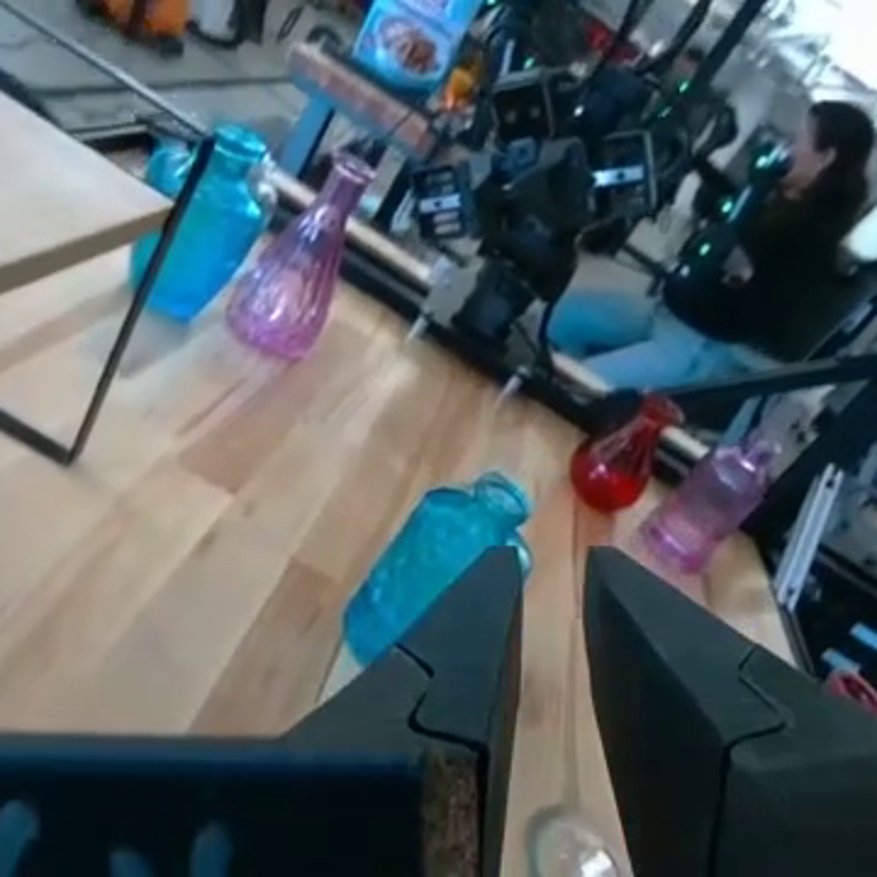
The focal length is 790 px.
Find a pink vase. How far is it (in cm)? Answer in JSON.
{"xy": [281, 295], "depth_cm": 56.3}
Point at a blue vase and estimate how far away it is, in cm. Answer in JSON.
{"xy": [466, 520], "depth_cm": 37.2}
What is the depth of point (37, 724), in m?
0.282
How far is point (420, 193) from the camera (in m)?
0.614
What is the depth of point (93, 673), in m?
0.309
